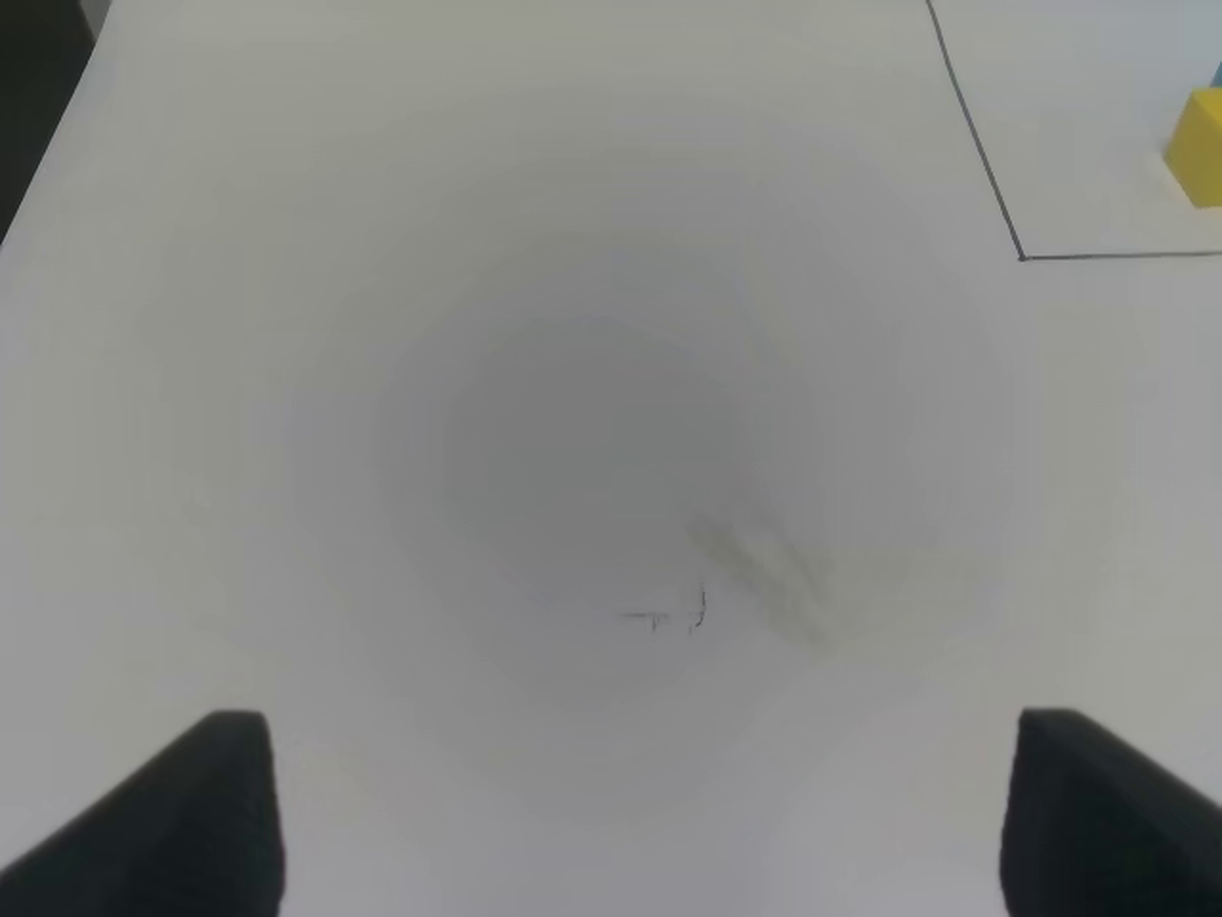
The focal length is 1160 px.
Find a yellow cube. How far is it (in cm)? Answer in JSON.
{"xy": [1194, 153], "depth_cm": 54.5}
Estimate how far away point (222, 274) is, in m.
0.515
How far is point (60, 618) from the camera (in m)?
0.409
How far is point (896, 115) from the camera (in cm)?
57.7
